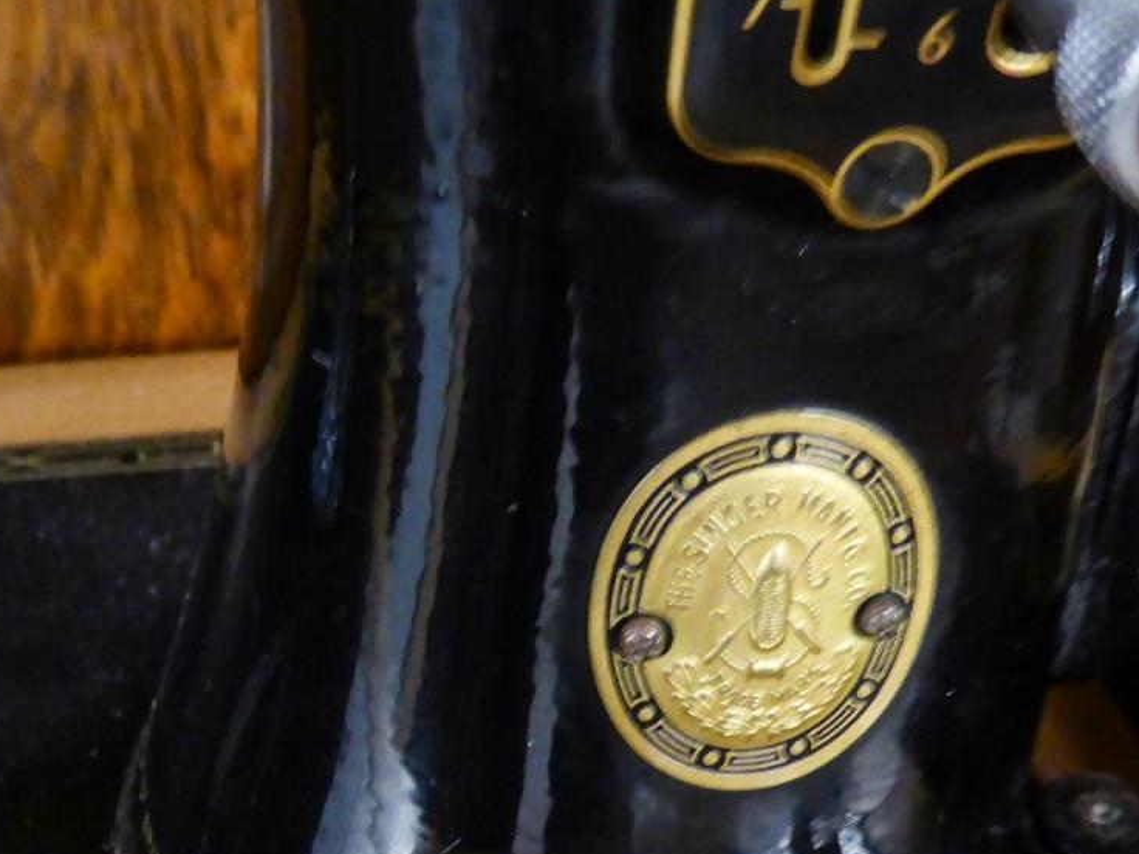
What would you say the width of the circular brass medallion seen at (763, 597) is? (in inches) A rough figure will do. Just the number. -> 1
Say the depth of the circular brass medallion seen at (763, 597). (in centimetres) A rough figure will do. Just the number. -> 20
